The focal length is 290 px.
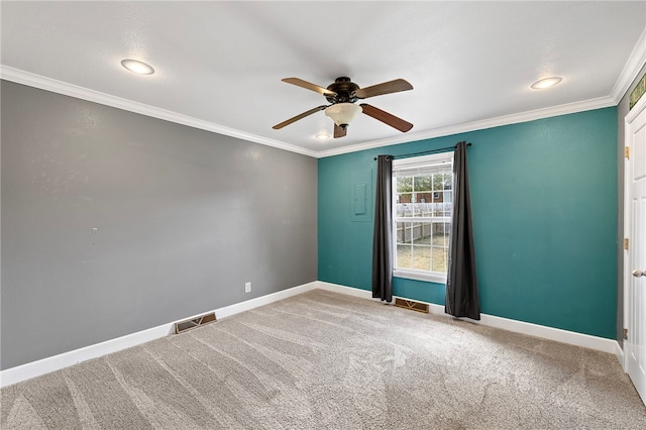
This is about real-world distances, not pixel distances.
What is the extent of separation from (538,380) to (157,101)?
4.18 meters

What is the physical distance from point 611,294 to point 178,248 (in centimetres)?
444

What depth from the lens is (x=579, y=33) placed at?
1734 millimetres

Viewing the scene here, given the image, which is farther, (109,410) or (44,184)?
(44,184)

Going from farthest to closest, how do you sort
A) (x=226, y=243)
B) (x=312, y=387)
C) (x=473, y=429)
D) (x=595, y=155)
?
(x=226, y=243), (x=595, y=155), (x=312, y=387), (x=473, y=429)

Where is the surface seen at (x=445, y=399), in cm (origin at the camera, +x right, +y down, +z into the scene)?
(87, 131, 204)

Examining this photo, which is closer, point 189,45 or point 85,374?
point 189,45

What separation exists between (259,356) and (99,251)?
5.90 feet

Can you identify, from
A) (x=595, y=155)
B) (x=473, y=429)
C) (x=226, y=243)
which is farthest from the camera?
(x=226, y=243)

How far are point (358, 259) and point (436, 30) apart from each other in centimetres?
339

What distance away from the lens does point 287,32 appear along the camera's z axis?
1.74 m

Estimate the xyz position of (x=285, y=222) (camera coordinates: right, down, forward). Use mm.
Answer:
(-600, 120, 4531)

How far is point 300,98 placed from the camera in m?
2.69

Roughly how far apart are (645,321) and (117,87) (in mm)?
4439

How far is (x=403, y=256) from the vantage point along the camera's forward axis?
4.26 meters

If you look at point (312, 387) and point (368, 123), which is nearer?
point (312, 387)

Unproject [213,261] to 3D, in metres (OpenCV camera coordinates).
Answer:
(-1.37, 0.59, 3.58)

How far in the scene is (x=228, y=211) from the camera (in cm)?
376

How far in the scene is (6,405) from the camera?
1.98m

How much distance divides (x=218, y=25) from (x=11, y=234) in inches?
90.3

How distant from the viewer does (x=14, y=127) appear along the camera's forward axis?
225cm

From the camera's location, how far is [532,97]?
2693 millimetres

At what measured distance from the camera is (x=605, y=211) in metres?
2.74
